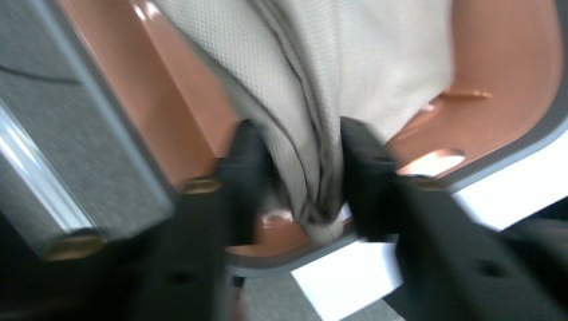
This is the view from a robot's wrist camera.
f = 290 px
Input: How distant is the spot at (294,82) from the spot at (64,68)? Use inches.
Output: 36.5 in
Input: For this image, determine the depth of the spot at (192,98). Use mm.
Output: 195 mm
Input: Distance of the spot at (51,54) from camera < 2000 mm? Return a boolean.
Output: True
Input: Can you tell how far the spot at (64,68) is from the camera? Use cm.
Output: 77.8 cm
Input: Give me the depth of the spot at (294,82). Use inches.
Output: 4.0 in
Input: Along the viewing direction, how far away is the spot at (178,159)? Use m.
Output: 0.152 m
